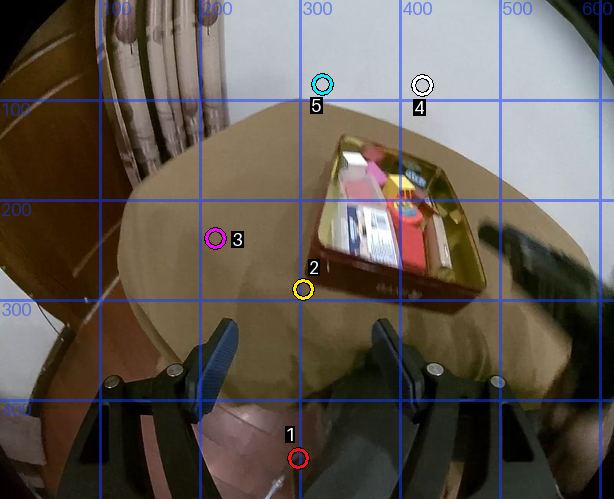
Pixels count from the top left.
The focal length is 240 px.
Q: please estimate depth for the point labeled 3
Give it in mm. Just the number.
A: 247
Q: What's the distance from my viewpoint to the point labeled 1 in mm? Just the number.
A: 504
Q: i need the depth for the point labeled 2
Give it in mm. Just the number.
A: 219
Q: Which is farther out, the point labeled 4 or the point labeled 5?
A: point labeled 5
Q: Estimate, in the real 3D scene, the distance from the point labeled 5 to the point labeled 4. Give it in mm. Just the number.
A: 282
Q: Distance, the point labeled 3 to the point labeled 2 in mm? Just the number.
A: 113
